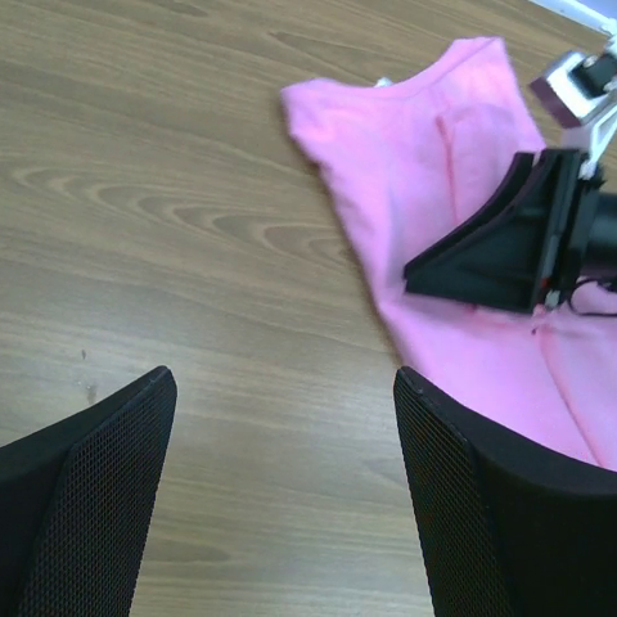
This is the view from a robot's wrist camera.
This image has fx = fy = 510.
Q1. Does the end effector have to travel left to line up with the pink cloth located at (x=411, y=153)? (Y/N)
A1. N

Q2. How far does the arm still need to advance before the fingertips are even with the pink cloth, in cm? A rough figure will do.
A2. 27 centimetres

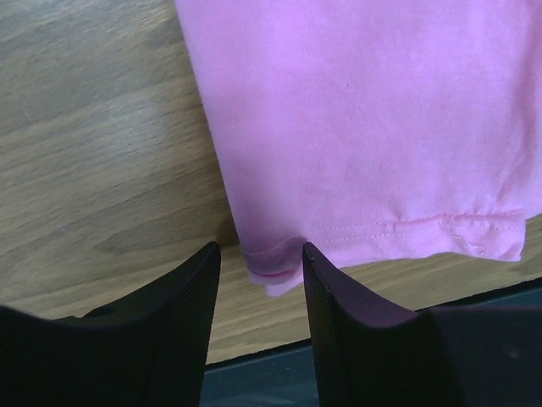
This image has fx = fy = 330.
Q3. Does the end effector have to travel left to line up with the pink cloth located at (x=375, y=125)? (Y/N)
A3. N

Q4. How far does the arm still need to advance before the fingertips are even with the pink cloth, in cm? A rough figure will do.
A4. 2 centimetres

